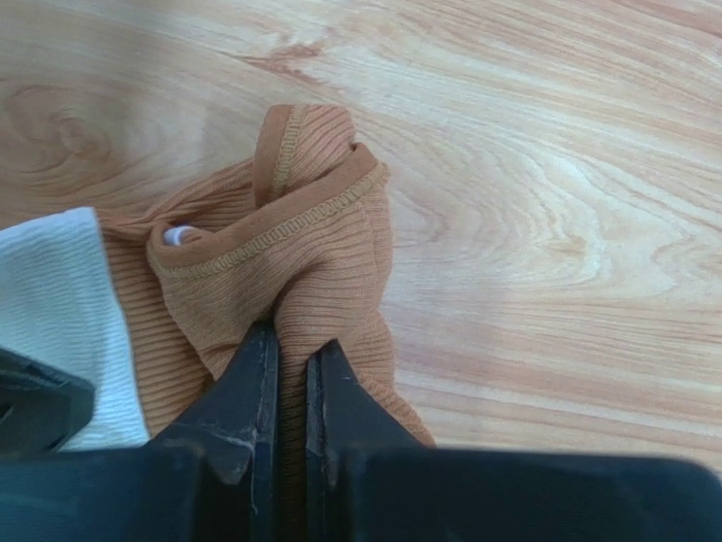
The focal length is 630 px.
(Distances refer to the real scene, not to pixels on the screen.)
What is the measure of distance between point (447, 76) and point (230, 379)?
0.130 m

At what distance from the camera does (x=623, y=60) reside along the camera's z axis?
8.40 inches

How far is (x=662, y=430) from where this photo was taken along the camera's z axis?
0.230 meters

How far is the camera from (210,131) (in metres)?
0.180

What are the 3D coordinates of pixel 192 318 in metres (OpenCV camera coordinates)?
(-0.040, 0.011, 0.144)

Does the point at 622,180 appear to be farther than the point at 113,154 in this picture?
Yes

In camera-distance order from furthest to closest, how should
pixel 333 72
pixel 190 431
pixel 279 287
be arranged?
pixel 333 72 → pixel 279 287 → pixel 190 431

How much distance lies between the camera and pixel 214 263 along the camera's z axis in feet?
0.436

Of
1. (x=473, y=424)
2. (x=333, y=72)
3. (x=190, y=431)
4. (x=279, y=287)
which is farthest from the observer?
(x=473, y=424)

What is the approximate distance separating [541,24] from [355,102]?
66 mm

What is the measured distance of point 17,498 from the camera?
31mm

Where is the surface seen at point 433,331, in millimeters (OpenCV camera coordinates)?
(23, 20, 204)

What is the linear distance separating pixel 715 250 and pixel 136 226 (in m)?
0.195

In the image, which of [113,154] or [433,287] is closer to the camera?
[113,154]

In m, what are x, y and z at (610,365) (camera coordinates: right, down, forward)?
(0.085, 0.033, 0.222)

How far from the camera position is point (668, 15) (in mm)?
216

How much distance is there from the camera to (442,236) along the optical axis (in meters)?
0.202

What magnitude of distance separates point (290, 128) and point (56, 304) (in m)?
0.076

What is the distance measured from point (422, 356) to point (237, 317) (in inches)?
3.31

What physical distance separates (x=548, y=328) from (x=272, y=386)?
133 mm

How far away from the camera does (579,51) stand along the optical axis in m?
0.209

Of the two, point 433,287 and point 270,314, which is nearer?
point 270,314

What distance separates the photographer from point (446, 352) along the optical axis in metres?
0.206
